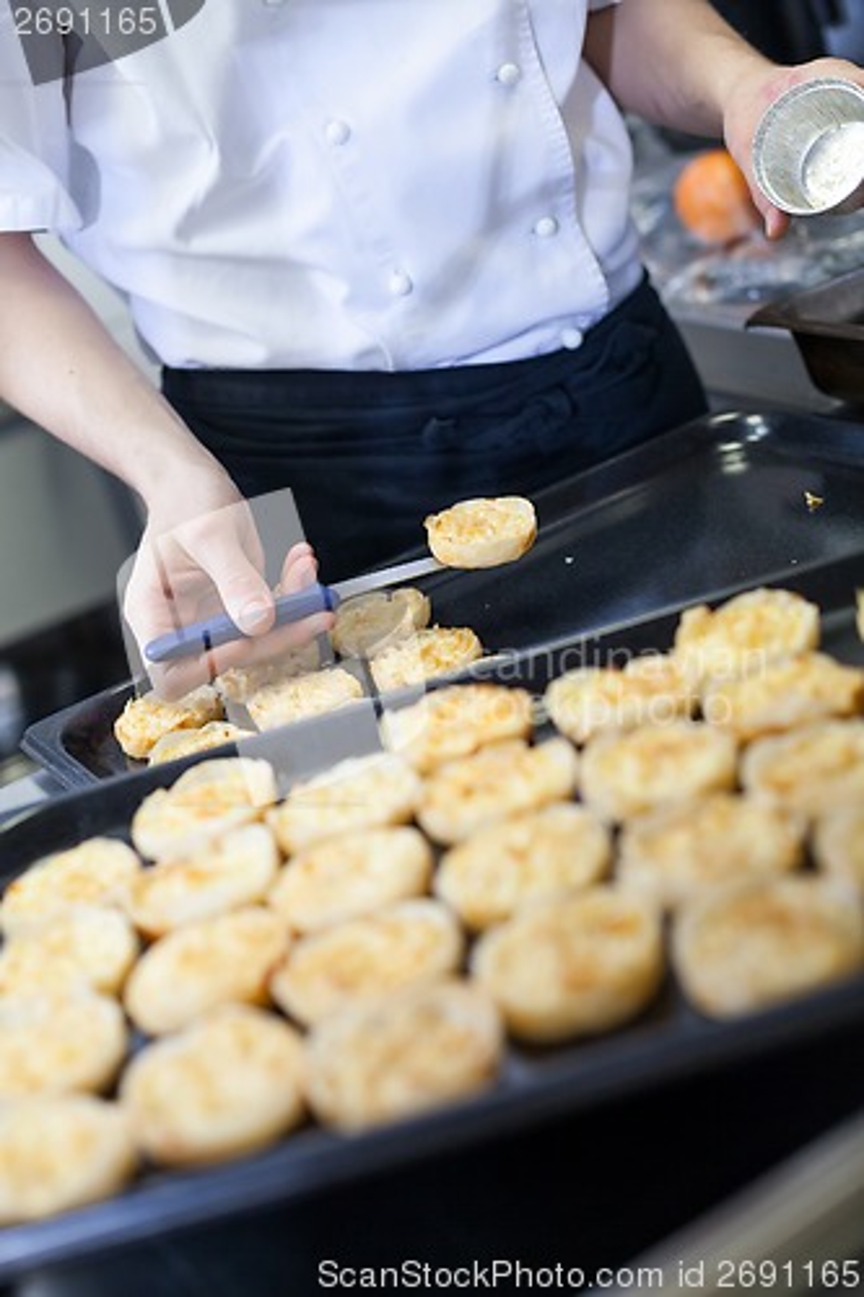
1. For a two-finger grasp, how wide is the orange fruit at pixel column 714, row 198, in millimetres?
76mm
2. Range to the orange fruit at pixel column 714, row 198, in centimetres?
201.7cm
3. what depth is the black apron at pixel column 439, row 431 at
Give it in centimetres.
154.6cm
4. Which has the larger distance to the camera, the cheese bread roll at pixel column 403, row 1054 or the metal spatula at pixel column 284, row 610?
the metal spatula
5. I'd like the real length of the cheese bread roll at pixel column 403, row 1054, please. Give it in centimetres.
8.3cm
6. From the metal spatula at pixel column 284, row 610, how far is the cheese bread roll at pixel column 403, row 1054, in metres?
0.387m
